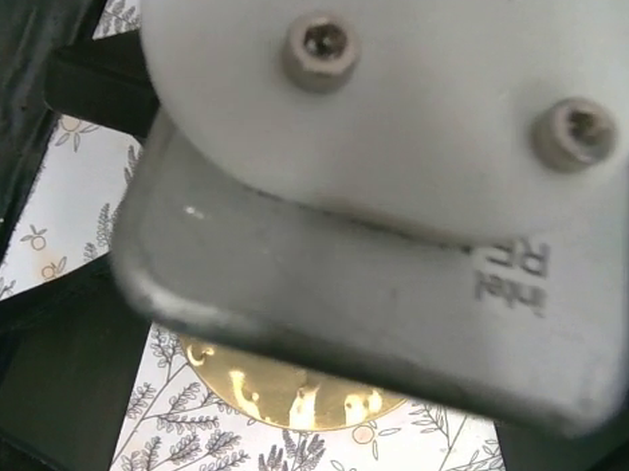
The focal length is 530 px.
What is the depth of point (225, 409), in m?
0.225
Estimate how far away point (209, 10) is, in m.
0.037
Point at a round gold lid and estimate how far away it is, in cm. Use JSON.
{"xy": [282, 395], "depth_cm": 15.0}
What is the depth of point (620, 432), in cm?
7.0
